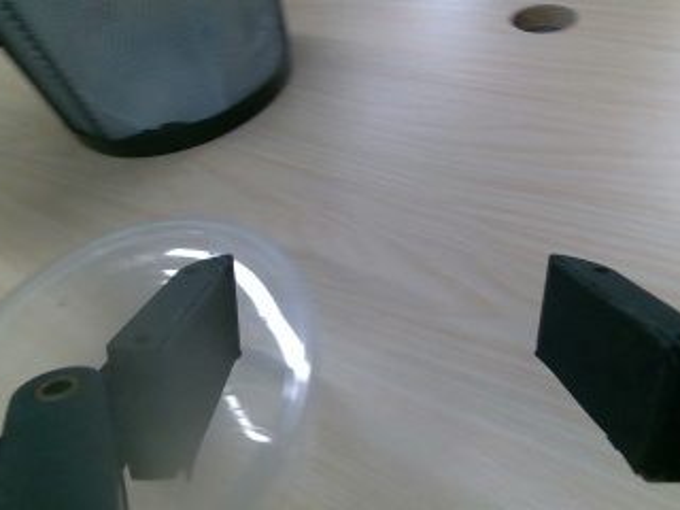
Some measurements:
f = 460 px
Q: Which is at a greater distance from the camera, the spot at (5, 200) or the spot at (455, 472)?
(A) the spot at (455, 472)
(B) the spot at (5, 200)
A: (B)
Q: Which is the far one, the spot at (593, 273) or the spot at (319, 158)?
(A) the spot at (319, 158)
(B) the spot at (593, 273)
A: (A)
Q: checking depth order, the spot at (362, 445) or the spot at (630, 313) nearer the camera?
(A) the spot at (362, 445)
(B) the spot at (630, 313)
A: (B)
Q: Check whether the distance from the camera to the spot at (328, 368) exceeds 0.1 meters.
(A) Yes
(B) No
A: (A)
